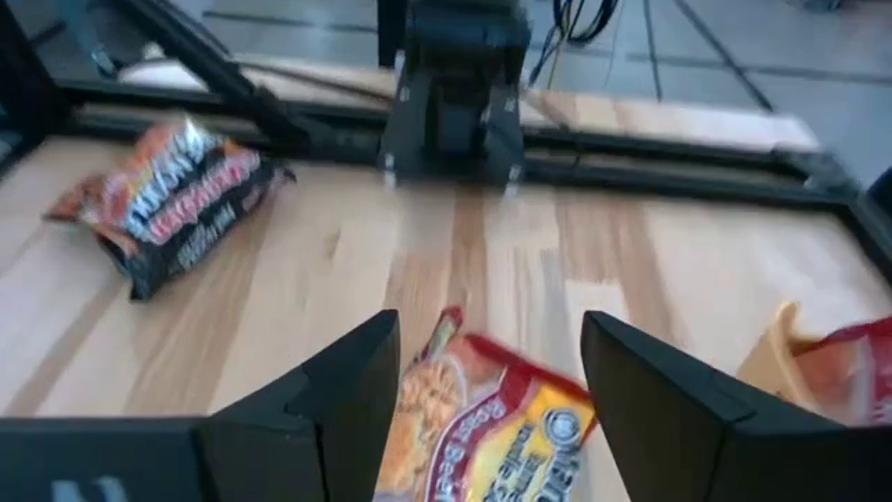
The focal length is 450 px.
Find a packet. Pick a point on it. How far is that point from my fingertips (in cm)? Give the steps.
Where the fingertips would meet: at (495, 330), depth ≈ 10.9 cm
Packet: at (159, 208), depth ≈ 29.8 cm
Forward = object depth - fingertip depth = 29.8 - 10.9 = 18.9 cm
Right of the fingertips ≈ -20.5 cm
Down from the fingertips ≈ -4.9 cm
Distance = sqrt(forward^2 + right^2 + down^2) = sqrt(18.9^2 + (-20.5)^2 + (-4.9)^2) = 28.3 cm
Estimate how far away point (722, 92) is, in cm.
229.2
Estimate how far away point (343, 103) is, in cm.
46.4
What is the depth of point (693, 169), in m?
0.435
